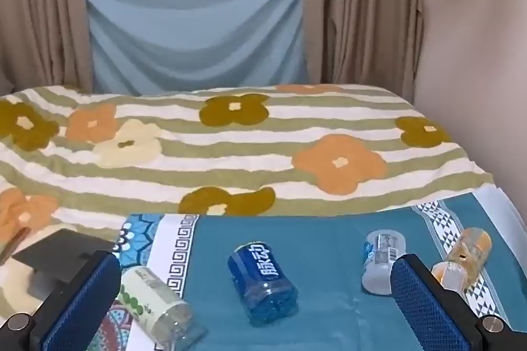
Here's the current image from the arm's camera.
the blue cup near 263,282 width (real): 6 cm.
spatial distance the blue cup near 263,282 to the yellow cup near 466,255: 28 cm.
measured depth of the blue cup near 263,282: 36 cm.
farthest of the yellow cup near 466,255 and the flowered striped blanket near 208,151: The flowered striped blanket.
